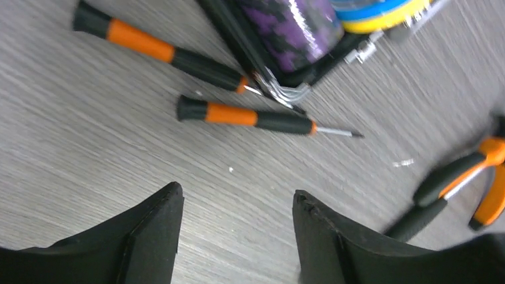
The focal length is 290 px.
**Question:** In the direction the fingers point, how far is the screwdriver at (94, 23) ahead of the jaws in cm? Round it.
**Answer:** 6 cm

**Question:** So is the screwdriver at (94, 23) left of the fingers, or right of them?
[A] right
[B] left
**Answer:** B

